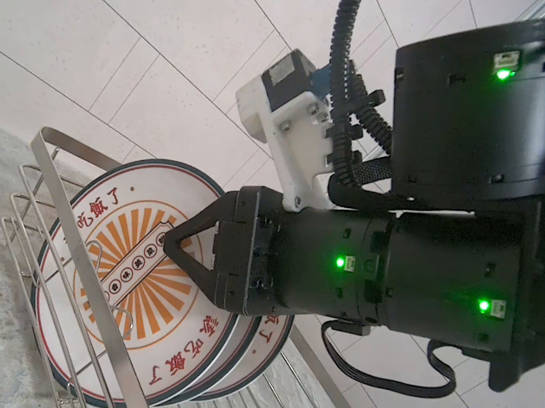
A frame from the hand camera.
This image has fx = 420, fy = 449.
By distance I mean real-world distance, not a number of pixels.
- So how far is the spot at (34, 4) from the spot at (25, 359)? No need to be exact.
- Approximately 0.39 meters
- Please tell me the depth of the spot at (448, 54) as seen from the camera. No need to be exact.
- Approximately 0.18 meters
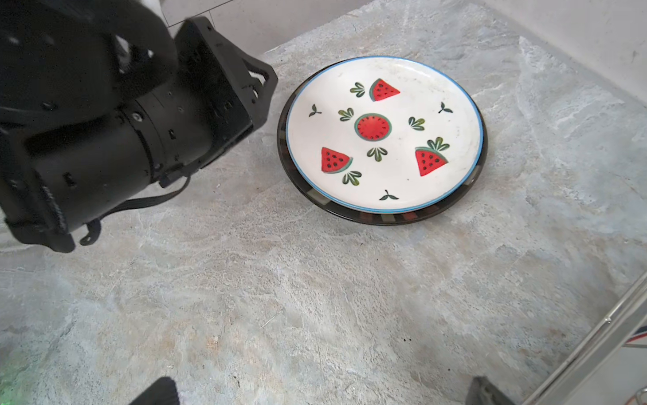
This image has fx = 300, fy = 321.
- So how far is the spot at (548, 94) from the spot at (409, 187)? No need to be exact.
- Approximately 0.23 meters
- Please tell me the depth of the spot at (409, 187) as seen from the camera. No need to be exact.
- Approximately 0.30 meters
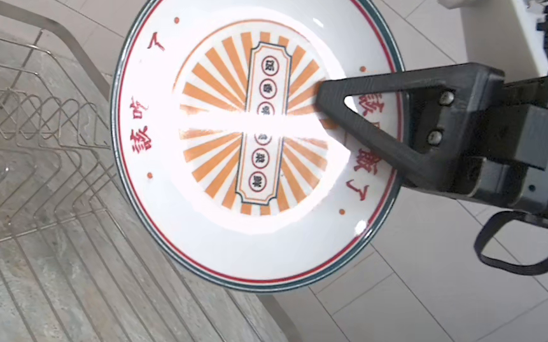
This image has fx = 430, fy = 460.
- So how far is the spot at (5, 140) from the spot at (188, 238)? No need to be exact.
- Approximately 0.30 meters
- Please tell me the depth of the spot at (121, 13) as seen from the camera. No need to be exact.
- Approximately 0.77 meters
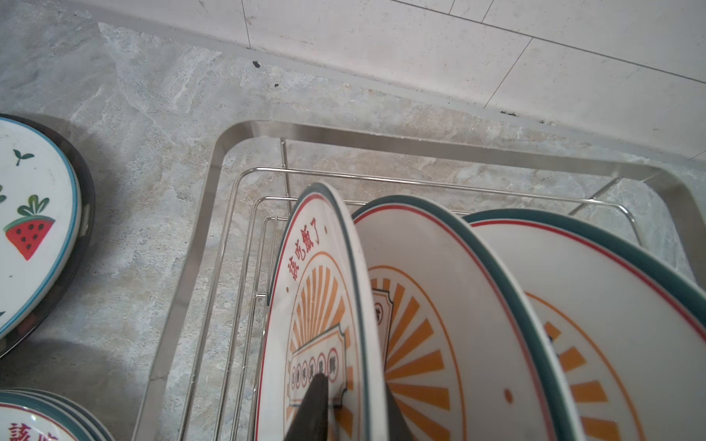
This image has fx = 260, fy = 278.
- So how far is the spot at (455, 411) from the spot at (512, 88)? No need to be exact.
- Approximately 0.40 meters
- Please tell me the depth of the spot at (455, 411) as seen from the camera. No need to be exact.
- Approximately 0.08 meters
